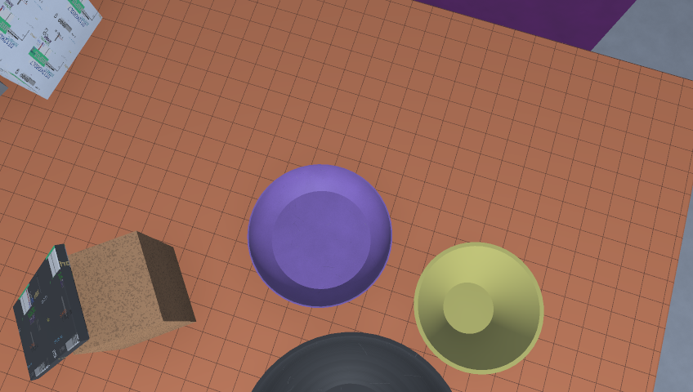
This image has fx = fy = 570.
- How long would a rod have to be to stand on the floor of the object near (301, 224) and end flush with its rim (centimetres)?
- 3 cm
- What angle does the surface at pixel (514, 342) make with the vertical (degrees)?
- 35°
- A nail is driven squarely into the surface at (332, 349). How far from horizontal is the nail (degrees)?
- 29°
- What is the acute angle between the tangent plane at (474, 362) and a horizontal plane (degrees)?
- 56°
